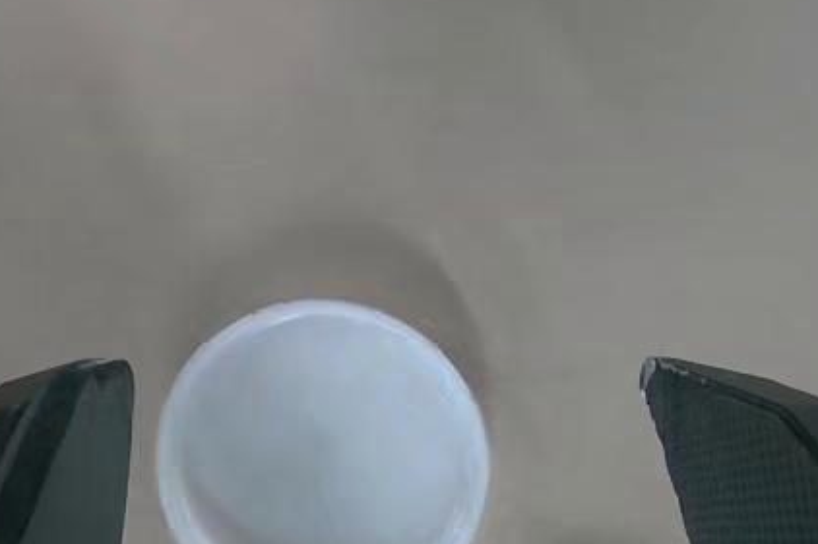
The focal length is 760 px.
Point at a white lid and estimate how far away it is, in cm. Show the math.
Location: (324, 465)
Edges: (157, 464), (487, 464)
Size in the image = 487 − 157 = 330 px
Physical size ≈ 5.8 cm
Distance from the camera = focal length × physical size / size in the image = 760 × 5.8 / 330 = 13.4 cm
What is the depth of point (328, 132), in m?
0.15
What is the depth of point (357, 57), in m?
0.15
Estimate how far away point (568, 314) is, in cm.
14.0
